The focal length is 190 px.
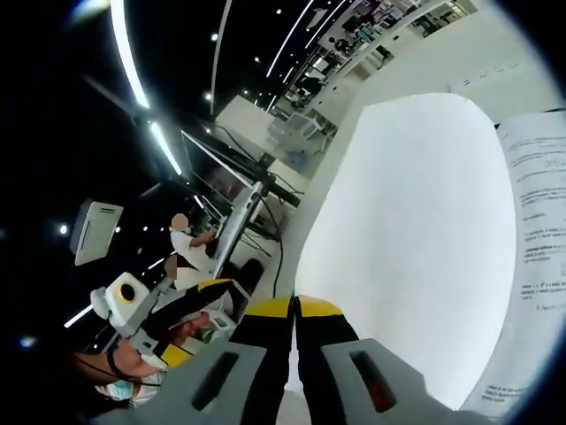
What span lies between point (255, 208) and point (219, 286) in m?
0.268

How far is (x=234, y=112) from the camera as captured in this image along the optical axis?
3982 mm

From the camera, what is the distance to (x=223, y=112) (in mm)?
3936

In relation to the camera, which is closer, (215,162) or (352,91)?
(215,162)

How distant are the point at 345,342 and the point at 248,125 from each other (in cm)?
460.9

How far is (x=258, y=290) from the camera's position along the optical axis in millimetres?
440

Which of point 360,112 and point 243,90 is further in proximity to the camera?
point 243,90

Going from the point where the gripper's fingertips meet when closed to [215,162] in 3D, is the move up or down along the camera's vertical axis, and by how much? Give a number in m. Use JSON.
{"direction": "up", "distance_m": 0.196}

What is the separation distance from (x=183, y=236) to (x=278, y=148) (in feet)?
9.570

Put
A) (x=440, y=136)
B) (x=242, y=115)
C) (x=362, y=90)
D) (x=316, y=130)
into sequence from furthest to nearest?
(x=242, y=115) > (x=316, y=130) > (x=362, y=90) > (x=440, y=136)

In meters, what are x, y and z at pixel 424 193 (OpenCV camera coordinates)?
(0.151, -0.026, 0.170)

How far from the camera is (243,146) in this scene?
4.226m

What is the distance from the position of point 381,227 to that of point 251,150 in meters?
4.429

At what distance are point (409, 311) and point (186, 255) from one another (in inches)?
87.43

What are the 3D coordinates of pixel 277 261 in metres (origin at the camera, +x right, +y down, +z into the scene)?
(-0.031, 0.110, 0.446)

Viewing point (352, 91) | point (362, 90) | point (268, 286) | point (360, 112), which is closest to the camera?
point (268, 286)

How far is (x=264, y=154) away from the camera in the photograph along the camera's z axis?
4124 millimetres

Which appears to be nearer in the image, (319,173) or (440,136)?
(440,136)

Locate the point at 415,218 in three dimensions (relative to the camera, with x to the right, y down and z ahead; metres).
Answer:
(0.134, 0.002, 0.168)

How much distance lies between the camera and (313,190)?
1.629 ft

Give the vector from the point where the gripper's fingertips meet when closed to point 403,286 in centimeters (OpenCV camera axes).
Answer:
(10.0, 0.2, 1.3)

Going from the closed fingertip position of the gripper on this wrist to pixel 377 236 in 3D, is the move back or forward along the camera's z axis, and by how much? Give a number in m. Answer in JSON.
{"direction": "forward", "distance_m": 0.081}

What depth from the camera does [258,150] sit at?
413.2 cm

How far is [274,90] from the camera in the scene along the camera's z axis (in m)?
4.289

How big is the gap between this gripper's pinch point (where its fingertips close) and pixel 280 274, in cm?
26.4

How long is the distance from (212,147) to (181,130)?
0.341ft

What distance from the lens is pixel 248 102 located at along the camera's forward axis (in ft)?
13.507
